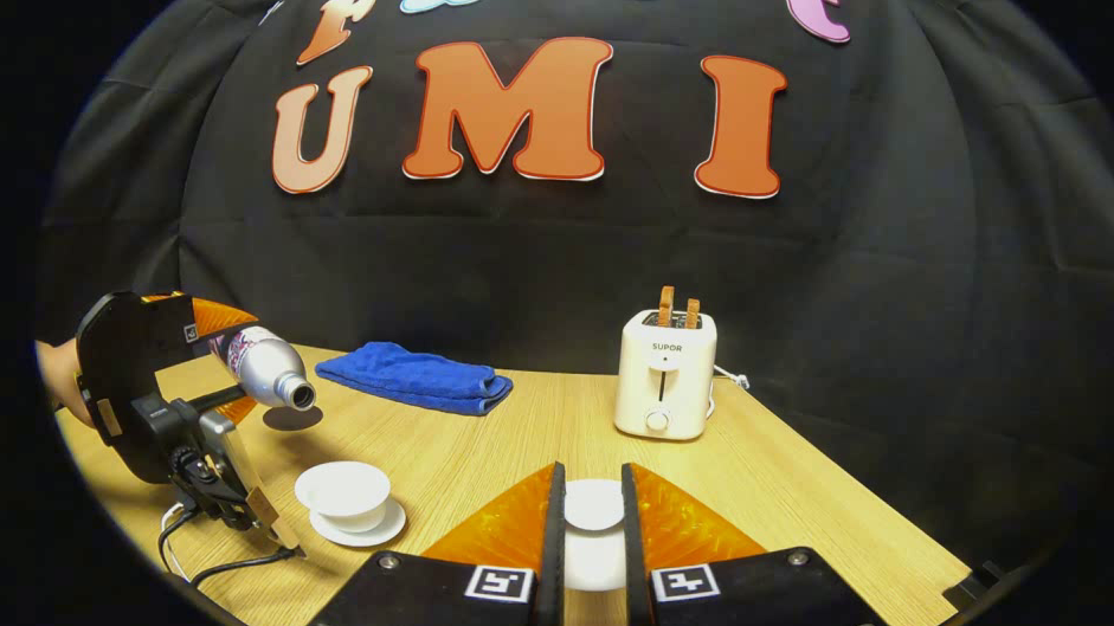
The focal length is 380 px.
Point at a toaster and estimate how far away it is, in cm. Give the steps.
Position in the image: (665, 365)
Edges: (619, 359), (713, 367)
Size in pixels = √((713 - 619)² + (367 - 359)²) = 94 px
Physical size ≈ 11.9 cm
Distance = focal length · physical size / size in pixels = 380 · 11.9 / 94 = 48.1 cm
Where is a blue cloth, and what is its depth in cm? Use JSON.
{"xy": [392, 373], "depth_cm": 59.9}
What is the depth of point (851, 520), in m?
0.24
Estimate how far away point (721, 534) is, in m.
0.09
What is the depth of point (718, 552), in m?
0.08
